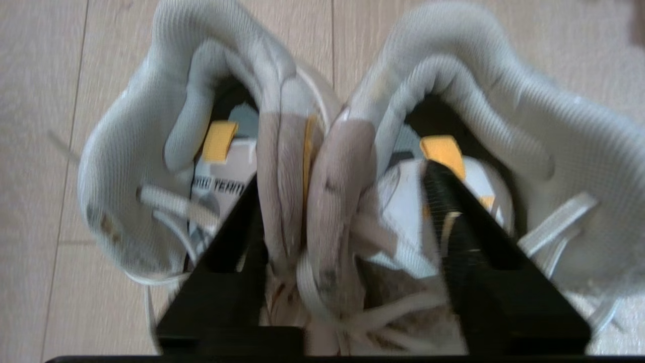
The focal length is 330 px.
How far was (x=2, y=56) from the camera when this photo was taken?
0.979 feet

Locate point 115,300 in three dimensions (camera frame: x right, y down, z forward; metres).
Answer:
(-0.161, 0.091, 0.247)

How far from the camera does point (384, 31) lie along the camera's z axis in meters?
0.26

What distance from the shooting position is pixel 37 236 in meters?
0.26

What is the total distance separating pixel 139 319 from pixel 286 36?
0.825 feet

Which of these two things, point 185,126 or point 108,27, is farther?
point 108,27

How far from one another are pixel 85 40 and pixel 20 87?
0.07m

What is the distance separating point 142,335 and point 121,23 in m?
0.27

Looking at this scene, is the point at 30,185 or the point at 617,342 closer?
the point at 617,342

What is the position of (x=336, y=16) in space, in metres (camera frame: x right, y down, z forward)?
(0.010, -0.138, 0.267)

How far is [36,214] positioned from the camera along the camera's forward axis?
0.879 feet

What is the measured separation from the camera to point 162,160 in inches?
4.75

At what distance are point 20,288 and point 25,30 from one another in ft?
0.77

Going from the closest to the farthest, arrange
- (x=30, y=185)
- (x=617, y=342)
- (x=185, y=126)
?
(x=185, y=126) → (x=617, y=342) → (x=30, y=185)

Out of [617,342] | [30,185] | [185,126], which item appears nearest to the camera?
[185,126]

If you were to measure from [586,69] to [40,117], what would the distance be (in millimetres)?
448

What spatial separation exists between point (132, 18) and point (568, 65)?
36.5 cm

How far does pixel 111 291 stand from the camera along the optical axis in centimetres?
24.9

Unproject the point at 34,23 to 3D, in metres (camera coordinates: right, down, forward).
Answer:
(-0.272, -0.149, 0.301)

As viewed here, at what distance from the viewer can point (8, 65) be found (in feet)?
0.97

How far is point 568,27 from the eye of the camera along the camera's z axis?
0.24 meters

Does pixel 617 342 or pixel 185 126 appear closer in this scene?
pixel 185 126

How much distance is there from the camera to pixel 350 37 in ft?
0.86
